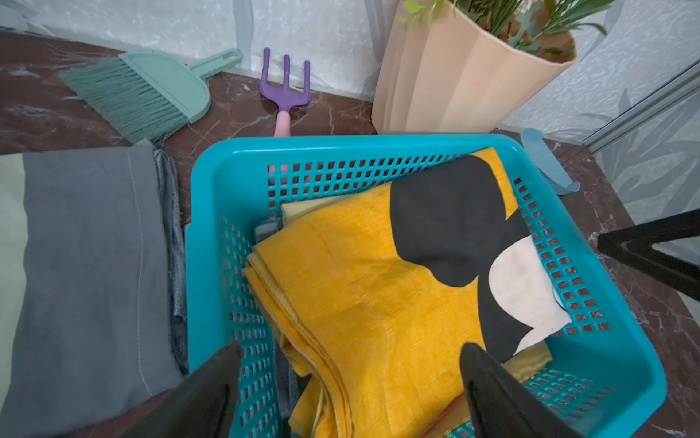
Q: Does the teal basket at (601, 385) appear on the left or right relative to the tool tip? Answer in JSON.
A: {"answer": "right"}
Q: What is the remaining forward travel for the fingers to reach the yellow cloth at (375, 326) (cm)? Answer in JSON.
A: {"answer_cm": 6.7}
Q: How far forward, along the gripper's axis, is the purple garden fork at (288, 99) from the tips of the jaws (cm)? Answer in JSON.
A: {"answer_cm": 32.2}
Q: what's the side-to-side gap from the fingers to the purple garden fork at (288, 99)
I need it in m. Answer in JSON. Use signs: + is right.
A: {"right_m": -0.086}
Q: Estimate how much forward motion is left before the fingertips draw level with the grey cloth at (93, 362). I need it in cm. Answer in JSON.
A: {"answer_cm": 4.9}
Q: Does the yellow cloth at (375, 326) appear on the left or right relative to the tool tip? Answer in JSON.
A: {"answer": "right"}
